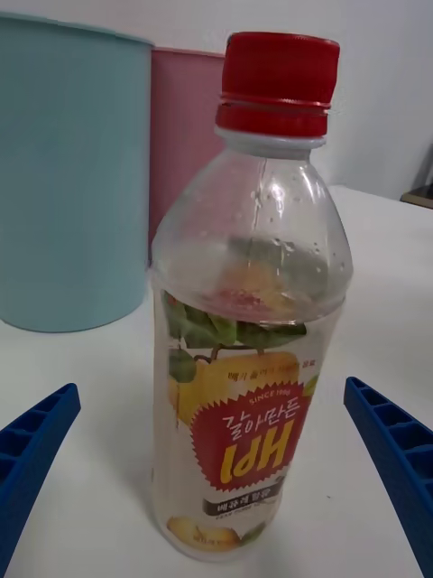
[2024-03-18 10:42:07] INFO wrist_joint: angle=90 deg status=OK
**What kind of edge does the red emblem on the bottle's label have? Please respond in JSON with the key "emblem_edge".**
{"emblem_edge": "jagged, zigzag"}

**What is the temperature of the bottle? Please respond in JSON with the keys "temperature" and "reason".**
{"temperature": null, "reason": "The temperature of the bottle cannot be determined from a photo."}

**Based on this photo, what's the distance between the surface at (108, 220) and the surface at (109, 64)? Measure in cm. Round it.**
11 cm

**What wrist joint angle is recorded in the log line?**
The recorded wrist joint angle is 90 degrees.

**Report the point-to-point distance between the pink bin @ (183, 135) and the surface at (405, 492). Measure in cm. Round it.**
33 cm

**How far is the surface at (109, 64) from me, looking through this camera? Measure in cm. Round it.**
23 cm

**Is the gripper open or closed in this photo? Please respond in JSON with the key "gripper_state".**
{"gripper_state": "open"}

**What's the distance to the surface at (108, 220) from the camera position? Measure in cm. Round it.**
28 cm

